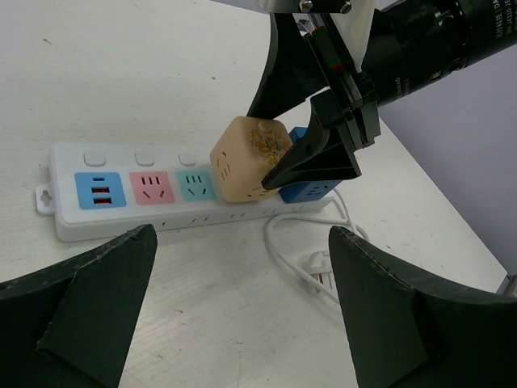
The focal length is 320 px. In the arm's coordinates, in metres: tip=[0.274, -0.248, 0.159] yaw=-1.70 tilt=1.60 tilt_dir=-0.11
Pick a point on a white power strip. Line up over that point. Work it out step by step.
White power strip: at (65, 218)
Where the gripper would land: (155, 325)
Offset right in the image: about -0.086 m
Offset up in the image: about 0.049 m
Image right, in the arm's axes = (cos(yaw), sin(yaw)) = (cos(-1.70), sin(-1.70)) = (-0.129, -0.992)
Image up, in the arm's axes = (-sin(yaw), cos(yaw)) = (0.992, -0.129)
Move = offset right * image right + offset up * image up = -0.086 * (-0.129, -0.992) + 0.049 * (0.992, -0.129) = (0.060, 0.079) m
New position = tip + move = (0.274, -0.248) + (0.060, 0.079) = (0.334, -0.169) m
Distance to move = sqrt(0.060^2 + 0.079^2) = 0.099 m
Lined up to begin with (within 0.02 m)? 0.099 >= 0.02, so no
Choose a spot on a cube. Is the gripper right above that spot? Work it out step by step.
Cube: at (250, 159)
Where the gripper would land: (155, 325)
Offset right in the image: about 0.025 m
Offset up in the image: about 0.103 m
Image right, in the arm's axes = (cos(yaw), sin(yaw)) = (cos(-1.70), sin(-1.70)) = (-0.129, -0.992)
Image up, in the arm's axes = (-sin(yaw), cos(yaw)) = (0.992, -0.129)
Move = offset right * image right + offset up * image up = 0.025 * (-0.129, -0.992) + 0.103 * (0.992, -0.129) = (0.099, -0.038) m
New position = tip + move = (0.274, -0.248) + (0.099, -0.038) = (0.373, -0.286) m
Distance to move = sqrt(0.099^2 + (-0.038)^2) = 0.106 m
Lined up (within 0.02 m)? 0.106 >= 0.02, so no
